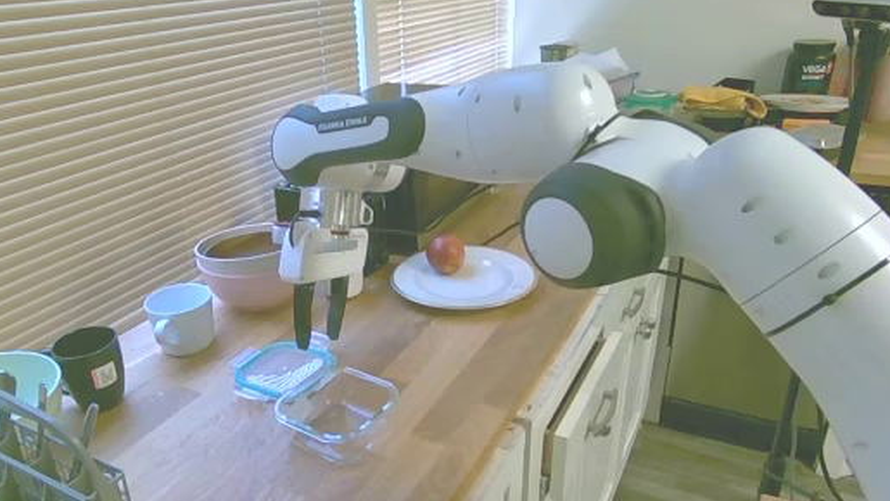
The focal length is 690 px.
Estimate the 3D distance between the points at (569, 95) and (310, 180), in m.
0.339
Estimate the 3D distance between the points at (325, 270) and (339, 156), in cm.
23.9
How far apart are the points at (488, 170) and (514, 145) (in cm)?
4.6
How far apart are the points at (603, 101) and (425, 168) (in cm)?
19.2
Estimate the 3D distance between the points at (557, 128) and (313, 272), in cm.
43.0
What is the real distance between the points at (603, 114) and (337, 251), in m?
0.476
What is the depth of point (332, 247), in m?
0.973
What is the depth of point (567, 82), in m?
0.587
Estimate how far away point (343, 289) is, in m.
1.030
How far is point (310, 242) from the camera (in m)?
0.910
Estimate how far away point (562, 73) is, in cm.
59.4
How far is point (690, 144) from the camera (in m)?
0.576
